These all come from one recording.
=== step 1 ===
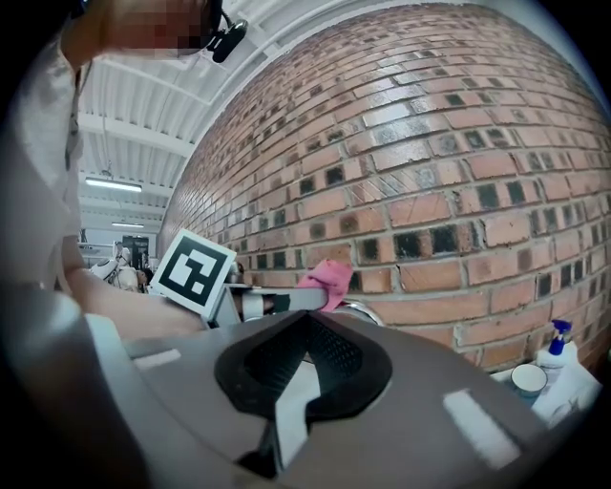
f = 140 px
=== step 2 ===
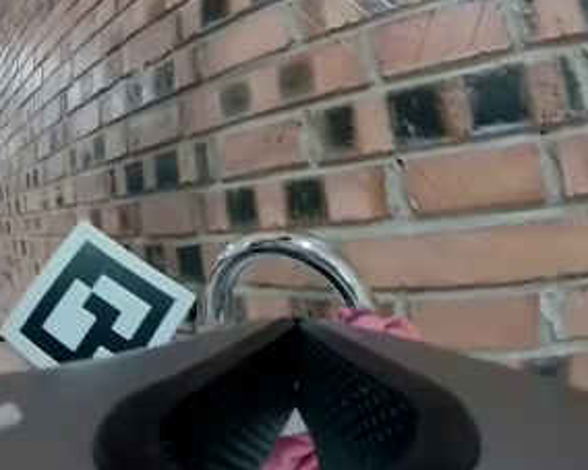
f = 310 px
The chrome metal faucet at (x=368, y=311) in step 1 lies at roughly 19.3 centimetres from the camera.
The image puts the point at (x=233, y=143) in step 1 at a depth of 63.2 centimetres.
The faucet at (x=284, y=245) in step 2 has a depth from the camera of 21.7 centimetres.
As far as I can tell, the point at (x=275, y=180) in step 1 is 41.8 centimetres from the camera.
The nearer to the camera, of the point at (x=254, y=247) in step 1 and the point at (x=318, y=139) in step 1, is the point at (x=318, y=139) in step 1.
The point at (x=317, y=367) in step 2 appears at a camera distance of 10.5 centimetres.
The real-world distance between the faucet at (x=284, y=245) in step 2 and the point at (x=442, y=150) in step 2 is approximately 14.3 centimetres.
